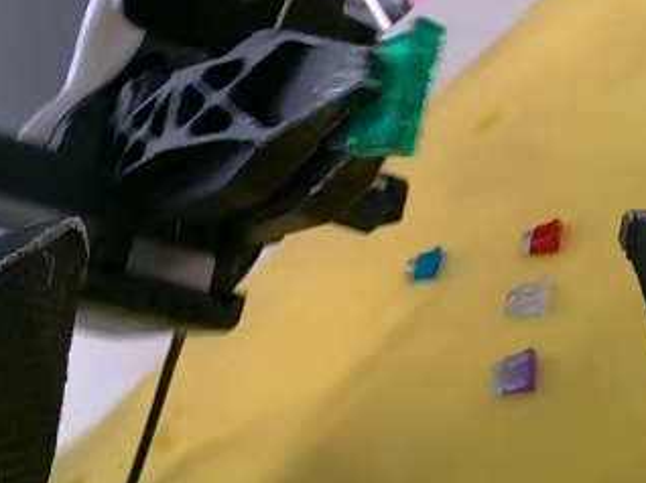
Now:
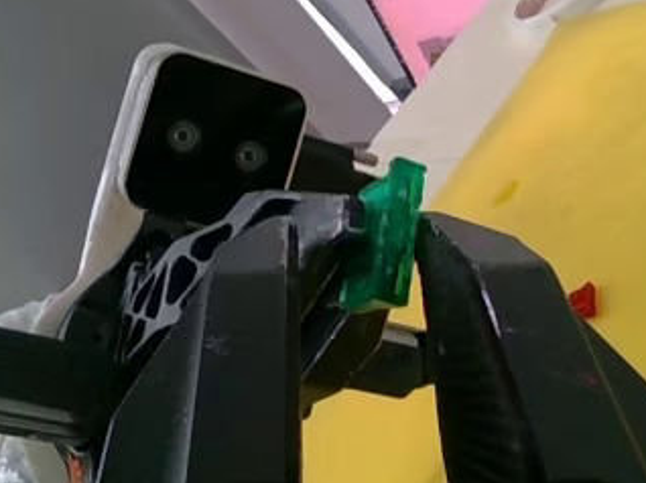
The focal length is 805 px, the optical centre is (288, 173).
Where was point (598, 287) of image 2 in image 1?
[566, 223]
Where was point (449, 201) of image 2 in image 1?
[431, 120]
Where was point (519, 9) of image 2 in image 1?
out of view
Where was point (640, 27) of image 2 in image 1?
out of view
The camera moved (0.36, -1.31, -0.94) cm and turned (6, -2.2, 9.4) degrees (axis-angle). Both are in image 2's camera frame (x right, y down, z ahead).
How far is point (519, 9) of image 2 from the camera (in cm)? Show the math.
In image 1: out of view, so can't triangulate
Depth ≈ 70.4 cm
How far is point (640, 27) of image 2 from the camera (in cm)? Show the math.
In image 1: out of view, so can't triangulate
Depth ≈ 51.5 cm
